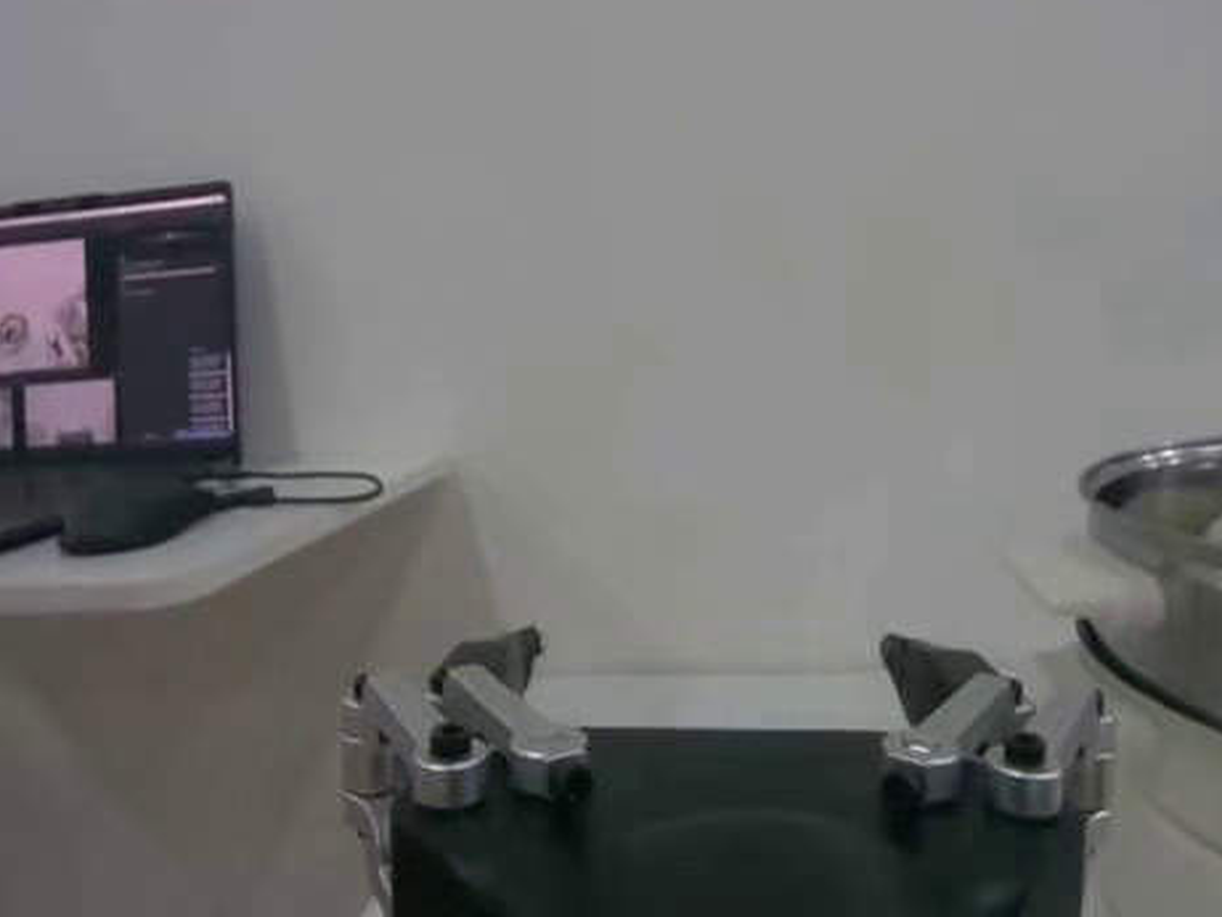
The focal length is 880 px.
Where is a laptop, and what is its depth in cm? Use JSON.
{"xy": [67, 295], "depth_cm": 80.1}
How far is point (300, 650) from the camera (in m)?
0.85
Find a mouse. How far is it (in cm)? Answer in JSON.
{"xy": [131, 515], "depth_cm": 53.5}
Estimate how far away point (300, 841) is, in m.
0.88
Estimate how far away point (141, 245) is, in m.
0.79
